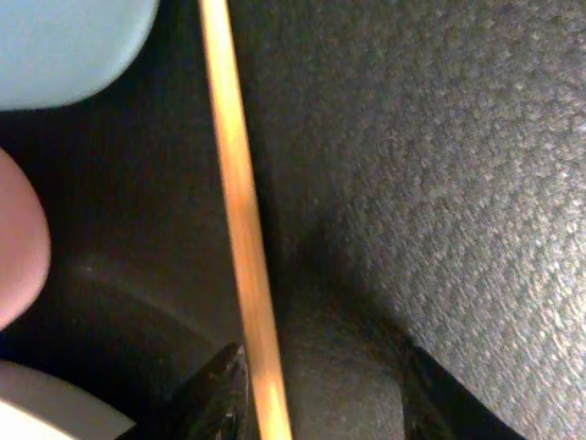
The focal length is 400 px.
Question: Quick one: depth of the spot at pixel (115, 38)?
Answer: roughly 7.5 centimeters

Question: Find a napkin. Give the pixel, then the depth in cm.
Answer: I don't see the napkin anywhere in the frame.

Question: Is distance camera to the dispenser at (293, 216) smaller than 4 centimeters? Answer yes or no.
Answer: The camera can't see the dispenser from here.

